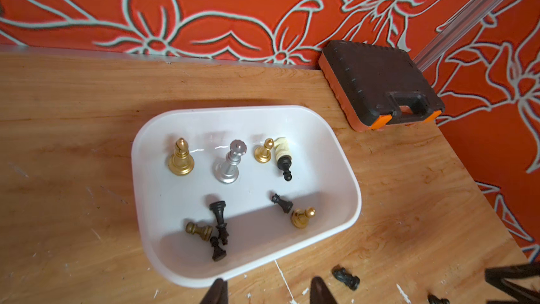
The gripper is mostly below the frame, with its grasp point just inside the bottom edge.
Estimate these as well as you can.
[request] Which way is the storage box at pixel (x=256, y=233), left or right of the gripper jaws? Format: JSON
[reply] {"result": "left"}
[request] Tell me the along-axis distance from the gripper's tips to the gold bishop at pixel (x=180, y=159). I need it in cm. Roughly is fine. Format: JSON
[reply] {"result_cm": 16}
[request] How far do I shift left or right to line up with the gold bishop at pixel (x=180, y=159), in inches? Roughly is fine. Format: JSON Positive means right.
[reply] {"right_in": -4}
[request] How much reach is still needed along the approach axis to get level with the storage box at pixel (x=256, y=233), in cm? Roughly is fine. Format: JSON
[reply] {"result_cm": 14}
